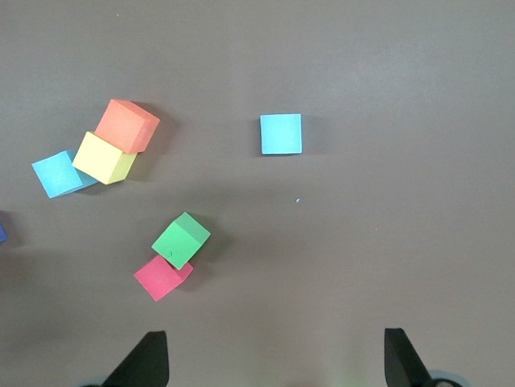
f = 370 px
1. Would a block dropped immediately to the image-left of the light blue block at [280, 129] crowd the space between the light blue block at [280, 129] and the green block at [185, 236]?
yes
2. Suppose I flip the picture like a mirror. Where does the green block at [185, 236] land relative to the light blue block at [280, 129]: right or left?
right
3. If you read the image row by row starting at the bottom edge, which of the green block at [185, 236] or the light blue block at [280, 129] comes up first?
the green block
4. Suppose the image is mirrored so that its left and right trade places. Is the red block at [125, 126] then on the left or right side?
right
